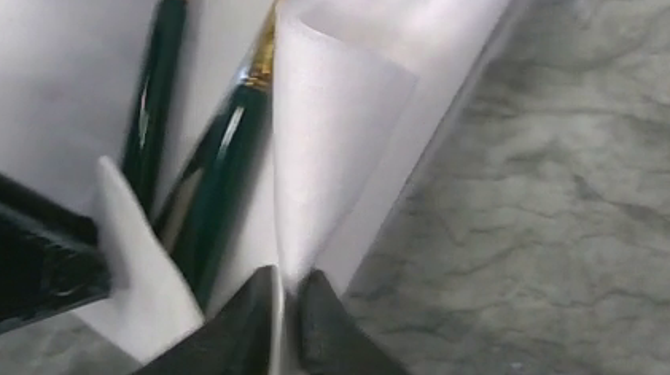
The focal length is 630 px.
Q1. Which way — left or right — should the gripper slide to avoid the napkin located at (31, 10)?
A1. right

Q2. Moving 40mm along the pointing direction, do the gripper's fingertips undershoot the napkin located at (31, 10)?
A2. Yes

